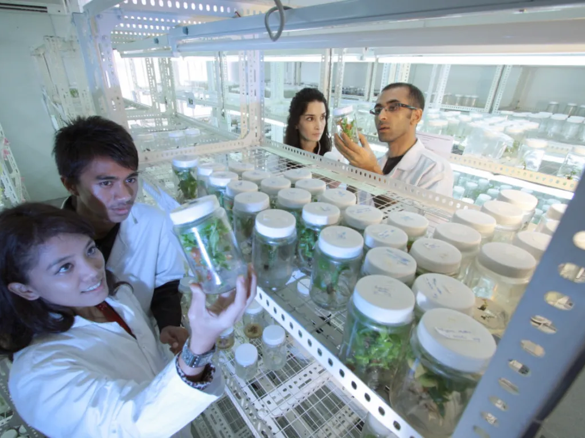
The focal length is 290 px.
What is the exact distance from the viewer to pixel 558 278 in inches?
9.3

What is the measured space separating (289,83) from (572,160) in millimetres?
4461

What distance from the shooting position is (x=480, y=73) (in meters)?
3.48

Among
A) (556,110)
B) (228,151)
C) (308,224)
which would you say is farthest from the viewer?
(556,110)

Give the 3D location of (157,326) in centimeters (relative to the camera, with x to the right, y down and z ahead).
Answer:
(-56, 45, 117)

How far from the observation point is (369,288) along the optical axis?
1.47 feet

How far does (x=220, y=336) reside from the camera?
110 centimetres

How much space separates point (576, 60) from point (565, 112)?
2.59m

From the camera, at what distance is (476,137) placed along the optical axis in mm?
2023

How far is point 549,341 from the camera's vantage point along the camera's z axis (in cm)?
24

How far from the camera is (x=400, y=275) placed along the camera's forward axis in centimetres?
50

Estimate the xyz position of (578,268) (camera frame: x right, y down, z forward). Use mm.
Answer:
(229, 40, 241)

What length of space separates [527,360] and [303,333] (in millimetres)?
352

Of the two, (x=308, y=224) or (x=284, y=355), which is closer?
(x=308, y=224)

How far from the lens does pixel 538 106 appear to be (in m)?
3.03

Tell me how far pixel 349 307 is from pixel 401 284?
0.09 metres

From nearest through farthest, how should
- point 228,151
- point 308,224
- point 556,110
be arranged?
point 308,224
point 228,151
point 556,110

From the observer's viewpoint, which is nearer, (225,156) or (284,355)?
(284,355)

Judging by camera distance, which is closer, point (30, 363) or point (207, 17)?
point (30, 363)

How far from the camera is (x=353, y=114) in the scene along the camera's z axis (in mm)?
2557

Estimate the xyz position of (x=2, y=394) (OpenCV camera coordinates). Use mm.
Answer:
(-1090, 660, 1035)

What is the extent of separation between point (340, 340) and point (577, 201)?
1.36 feet

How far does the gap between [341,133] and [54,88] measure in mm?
3498
